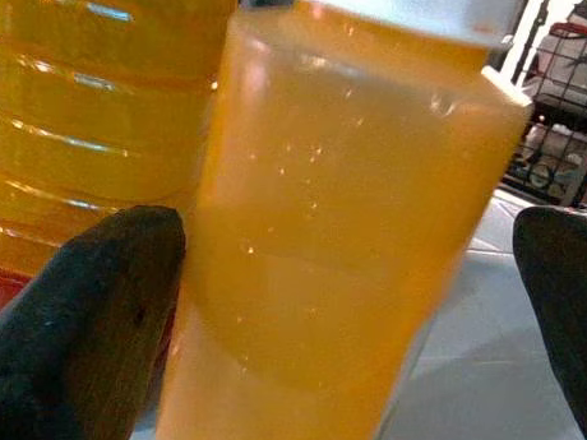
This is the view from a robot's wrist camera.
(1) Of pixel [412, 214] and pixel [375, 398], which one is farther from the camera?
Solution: Pixel [375, 398]
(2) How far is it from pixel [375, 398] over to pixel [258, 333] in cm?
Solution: 2.8 cm
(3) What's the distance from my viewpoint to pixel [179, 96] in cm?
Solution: 11.9 cm
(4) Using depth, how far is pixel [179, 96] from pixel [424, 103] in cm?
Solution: 7.0 cm
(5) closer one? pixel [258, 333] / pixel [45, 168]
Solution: Pixel [258, 333]
